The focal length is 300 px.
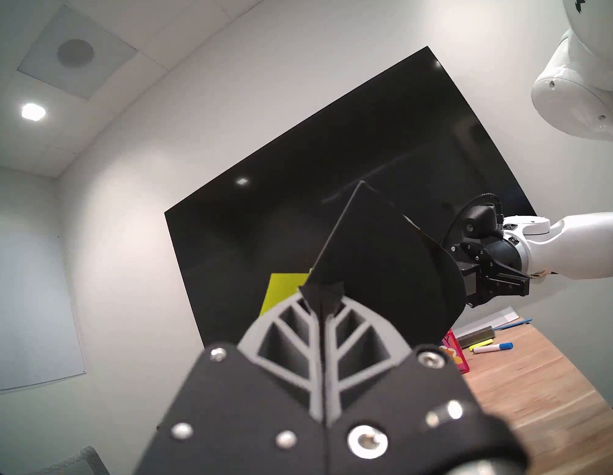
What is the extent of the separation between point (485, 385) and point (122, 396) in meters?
2.36

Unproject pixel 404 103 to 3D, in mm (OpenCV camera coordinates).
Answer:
(425, -581, 1217)

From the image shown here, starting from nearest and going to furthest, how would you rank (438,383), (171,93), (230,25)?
(438,383) → (230,25) → (171,93)

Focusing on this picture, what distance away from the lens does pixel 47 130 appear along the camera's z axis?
6.723ft

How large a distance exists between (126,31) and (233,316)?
1.86 m

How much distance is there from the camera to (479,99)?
1172mm

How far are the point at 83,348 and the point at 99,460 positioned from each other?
6.269 feet

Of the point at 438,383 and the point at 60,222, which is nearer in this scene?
the point at 438,383

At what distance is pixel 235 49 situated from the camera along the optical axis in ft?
5.87

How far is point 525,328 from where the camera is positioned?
83.7 centimetres

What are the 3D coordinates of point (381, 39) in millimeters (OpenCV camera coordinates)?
(379, -1016, 1381)

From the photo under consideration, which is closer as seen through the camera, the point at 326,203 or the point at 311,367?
the point at 311,367

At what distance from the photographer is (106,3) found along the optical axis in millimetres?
1390

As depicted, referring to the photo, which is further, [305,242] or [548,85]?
[305,242]

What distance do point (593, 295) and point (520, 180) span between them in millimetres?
559

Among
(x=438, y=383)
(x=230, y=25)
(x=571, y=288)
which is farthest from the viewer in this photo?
(x=230, y=25)

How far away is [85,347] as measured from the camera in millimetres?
2218

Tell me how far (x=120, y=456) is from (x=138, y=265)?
1564 millimetres

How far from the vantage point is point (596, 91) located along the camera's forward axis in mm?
256

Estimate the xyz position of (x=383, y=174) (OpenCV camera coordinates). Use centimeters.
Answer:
(33.0, -26.6, 123.8)

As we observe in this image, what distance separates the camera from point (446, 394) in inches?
2.45

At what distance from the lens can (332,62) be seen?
1.49 metres

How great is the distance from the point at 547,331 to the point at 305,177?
1229 millimetres
